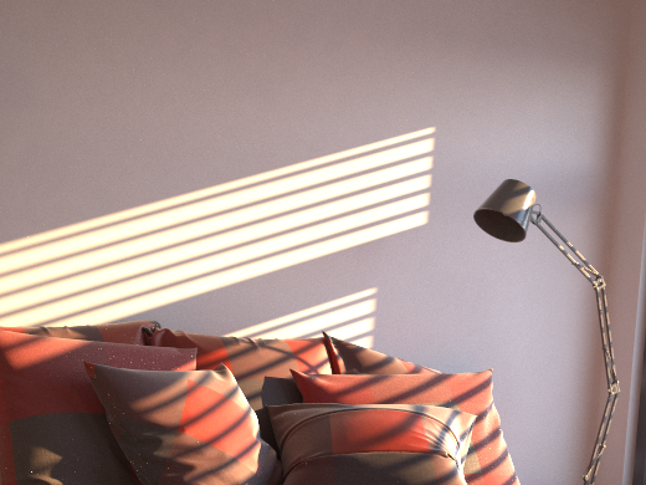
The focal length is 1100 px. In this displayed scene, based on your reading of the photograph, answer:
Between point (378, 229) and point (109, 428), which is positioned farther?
point (378, 229)

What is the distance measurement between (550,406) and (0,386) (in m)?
2.40

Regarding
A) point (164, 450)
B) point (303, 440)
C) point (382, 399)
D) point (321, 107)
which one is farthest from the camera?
point (321, 107)

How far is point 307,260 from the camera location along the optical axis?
13.6ft

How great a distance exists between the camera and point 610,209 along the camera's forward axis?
15.5ft

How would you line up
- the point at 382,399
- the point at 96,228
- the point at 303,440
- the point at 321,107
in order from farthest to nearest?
1. the point at 321,107
2. the point at 96,228
3. the point at 382,399
4. the point at 303,440

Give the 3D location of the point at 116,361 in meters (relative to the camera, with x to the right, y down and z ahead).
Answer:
(-0.63, 0.36, 3.29)

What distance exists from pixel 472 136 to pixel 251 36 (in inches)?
38.7

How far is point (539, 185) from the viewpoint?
4.58 meters

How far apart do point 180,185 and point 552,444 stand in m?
1.88

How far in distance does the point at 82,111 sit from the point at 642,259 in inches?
90.2

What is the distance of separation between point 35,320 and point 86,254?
11.4 inches

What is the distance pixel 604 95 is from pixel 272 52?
1474 mm

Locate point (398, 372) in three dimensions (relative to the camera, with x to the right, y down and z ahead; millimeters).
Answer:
(267, 461, 3909)

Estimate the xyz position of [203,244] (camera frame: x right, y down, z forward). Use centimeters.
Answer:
(-43, 1, 398)

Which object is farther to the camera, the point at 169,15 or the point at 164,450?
the point at 169,15

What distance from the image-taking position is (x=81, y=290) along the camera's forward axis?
12.4 ft

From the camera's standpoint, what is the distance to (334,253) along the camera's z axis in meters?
4.19

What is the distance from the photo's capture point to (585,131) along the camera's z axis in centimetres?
469

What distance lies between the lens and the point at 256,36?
13.5ft

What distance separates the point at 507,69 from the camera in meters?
4.54

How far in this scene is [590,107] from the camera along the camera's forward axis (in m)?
4.70

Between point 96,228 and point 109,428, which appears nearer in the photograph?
point 109,428
